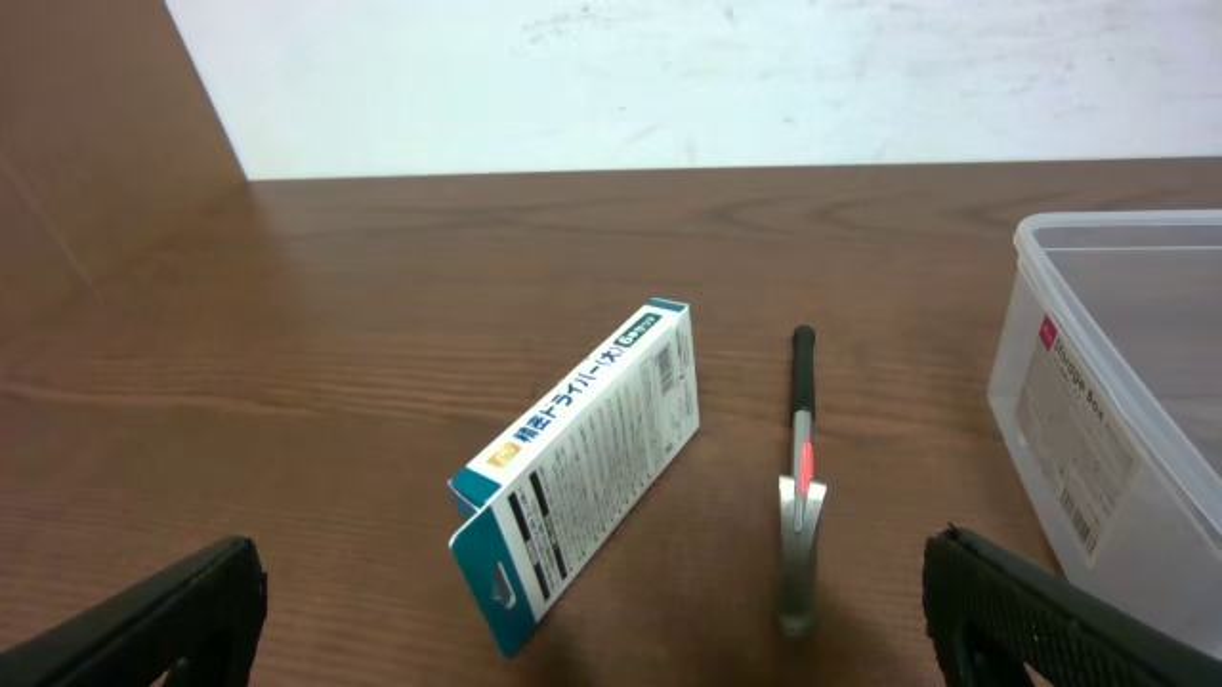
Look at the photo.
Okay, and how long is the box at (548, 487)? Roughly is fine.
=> Approx. 15 centimeters
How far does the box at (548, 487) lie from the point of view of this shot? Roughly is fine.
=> Approx. 23 centimeters
